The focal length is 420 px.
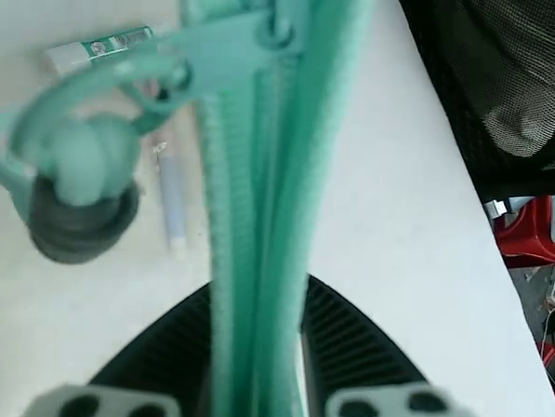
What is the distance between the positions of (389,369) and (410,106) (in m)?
0.395

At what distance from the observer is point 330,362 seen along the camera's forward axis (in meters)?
0.094

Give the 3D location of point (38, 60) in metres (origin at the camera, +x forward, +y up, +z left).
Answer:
(0.265, 0.093, 0.149)

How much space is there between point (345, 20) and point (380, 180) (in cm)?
33.6

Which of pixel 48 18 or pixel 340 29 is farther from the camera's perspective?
pixel 48 18

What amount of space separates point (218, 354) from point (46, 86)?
0.787 feet

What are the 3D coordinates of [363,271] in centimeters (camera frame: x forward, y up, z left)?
(38.3, -5.8, -7.9)

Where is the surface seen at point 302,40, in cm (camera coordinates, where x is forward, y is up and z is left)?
(8.6, 3.5, -0.5)

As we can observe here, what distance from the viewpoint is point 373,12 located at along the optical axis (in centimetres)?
42.6

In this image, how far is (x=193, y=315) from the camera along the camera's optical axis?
107 mm

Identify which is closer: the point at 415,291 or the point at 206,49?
the point at 206,49

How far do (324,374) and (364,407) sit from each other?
15mm

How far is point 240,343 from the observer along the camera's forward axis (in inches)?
3.84

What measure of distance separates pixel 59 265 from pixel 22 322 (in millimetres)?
36

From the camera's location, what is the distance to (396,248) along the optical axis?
40.8 centimetres

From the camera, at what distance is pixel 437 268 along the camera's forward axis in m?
0.434

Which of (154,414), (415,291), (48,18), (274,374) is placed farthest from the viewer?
(415,291)

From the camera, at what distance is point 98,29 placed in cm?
28.5

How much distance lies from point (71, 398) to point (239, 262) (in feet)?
0.133

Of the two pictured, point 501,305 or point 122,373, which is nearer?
point 122,373

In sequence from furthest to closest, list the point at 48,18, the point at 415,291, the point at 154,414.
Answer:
the point at 415,291 → the point at 48,18 → the point at 154,414

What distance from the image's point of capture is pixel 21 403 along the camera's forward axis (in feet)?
0.790

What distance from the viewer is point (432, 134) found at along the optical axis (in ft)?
1.484
